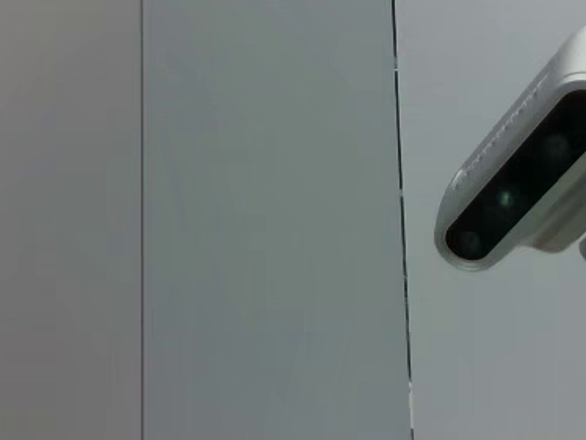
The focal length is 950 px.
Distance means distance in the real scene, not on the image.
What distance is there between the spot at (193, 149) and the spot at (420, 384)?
382 millimetres
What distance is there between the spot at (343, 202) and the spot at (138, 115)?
272 millimetres
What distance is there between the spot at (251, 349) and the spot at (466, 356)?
281 millimetres
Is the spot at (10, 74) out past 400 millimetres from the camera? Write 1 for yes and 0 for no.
1
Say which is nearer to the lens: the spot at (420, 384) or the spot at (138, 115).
the spot at (138, 115)
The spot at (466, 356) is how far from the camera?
909 millimetres
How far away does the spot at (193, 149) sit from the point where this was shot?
670 millimetres
